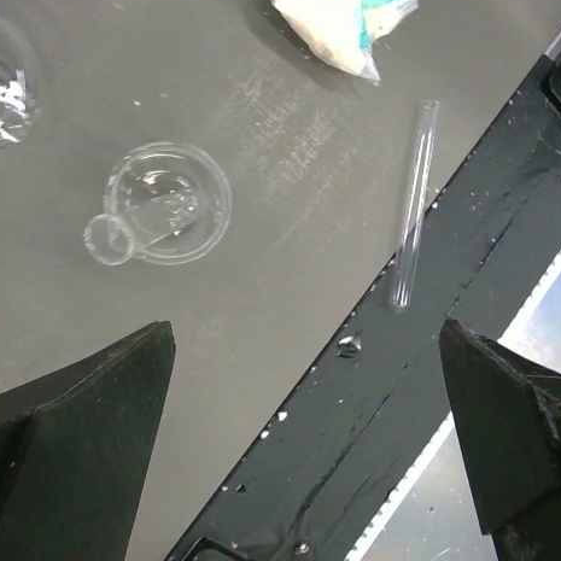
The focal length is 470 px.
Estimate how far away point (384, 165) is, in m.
0.33
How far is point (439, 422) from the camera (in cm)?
36.2
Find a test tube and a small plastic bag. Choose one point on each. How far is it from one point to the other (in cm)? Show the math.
Test tube: pixel (404, 268), depth: about 34.2 cm
Small plastic bag: pixel (339, 18), depth: about 27.1 cm
Gap in the image plane: about 15.3 cm
Depth gap = 34.2 - 27.1 = 7.1 cm
Distance = sqrt(gap in the image plane^2 + depth gap^2) = sqrt(15.3^2 + 7.1^2) = 16.9 cm
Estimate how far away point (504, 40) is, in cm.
35.0
